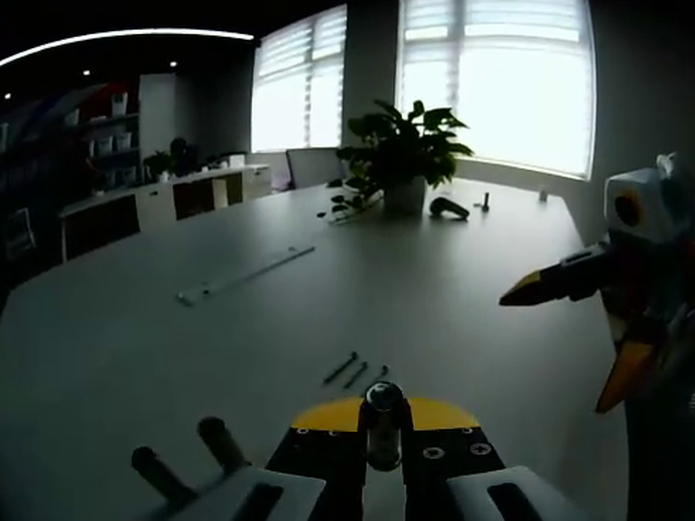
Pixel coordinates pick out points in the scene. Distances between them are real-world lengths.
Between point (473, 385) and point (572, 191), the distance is 236.9 centimeters.
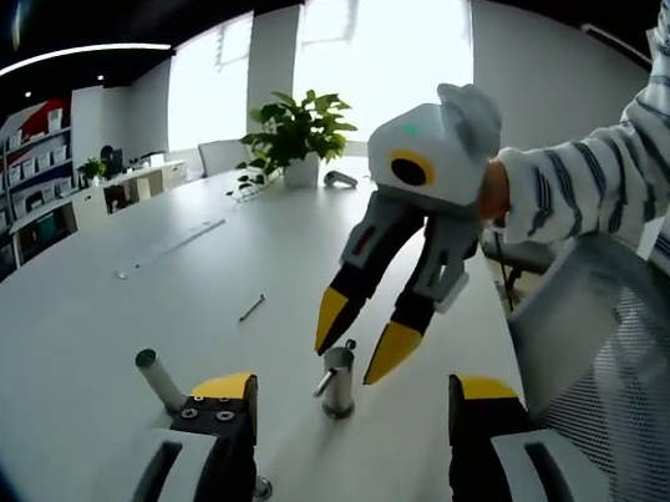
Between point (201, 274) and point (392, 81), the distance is 253.3 centimeters.
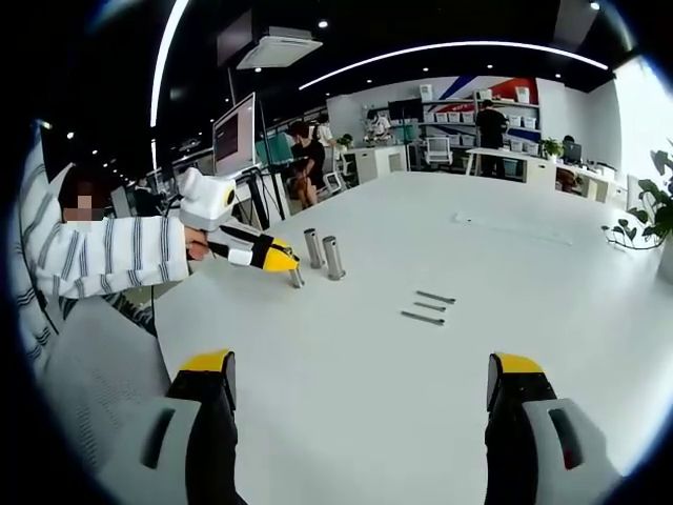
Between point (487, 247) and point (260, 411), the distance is 41.0 centimeters.
